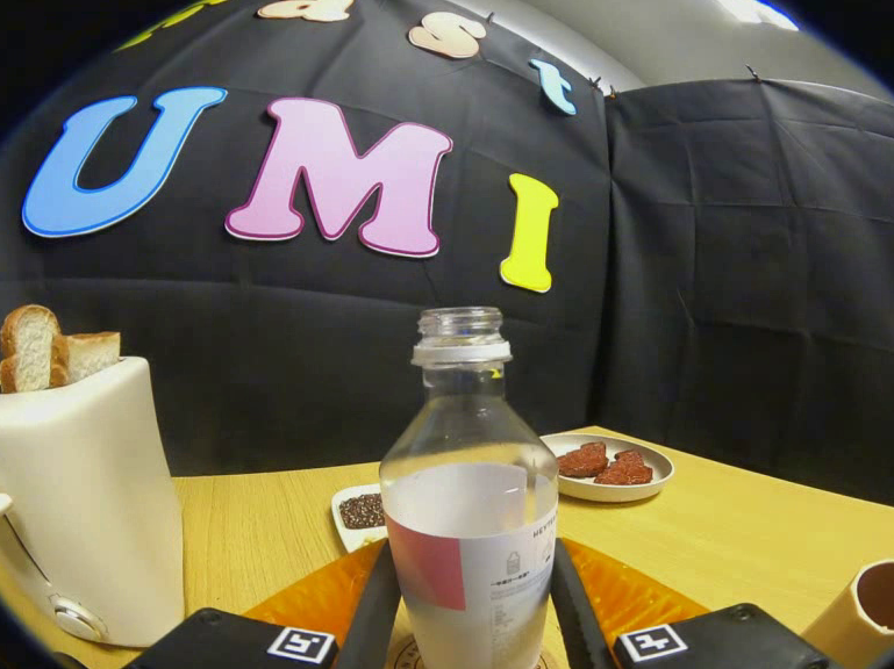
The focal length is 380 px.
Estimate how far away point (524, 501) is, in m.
0.10
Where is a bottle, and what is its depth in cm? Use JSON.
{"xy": [470, 515], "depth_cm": 10.2}
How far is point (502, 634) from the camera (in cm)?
11.0
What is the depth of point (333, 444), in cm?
55.0
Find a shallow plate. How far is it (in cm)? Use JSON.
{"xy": [612, 491], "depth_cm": 38.4}
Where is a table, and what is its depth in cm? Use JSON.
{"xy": [752, 525], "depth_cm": 32.9}
